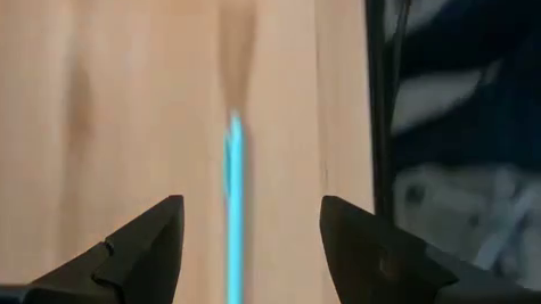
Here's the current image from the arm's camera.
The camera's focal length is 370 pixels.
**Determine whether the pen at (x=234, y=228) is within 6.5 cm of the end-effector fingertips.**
nope

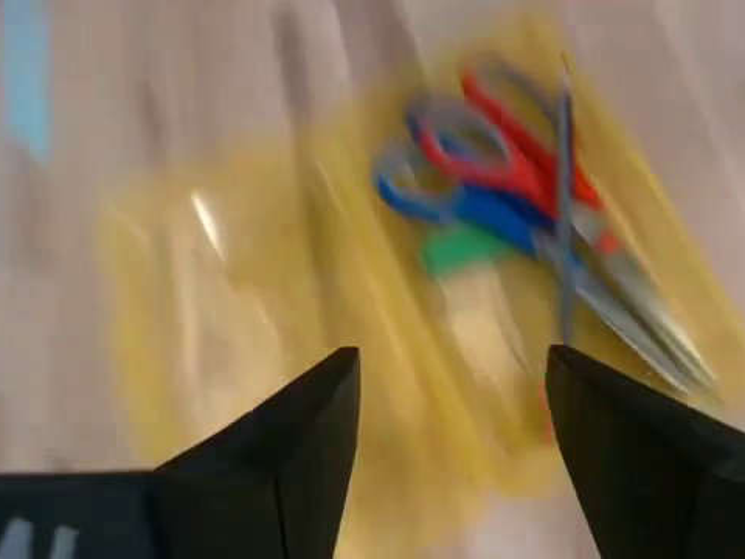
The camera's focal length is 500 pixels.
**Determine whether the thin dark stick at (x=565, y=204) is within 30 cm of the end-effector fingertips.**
yep

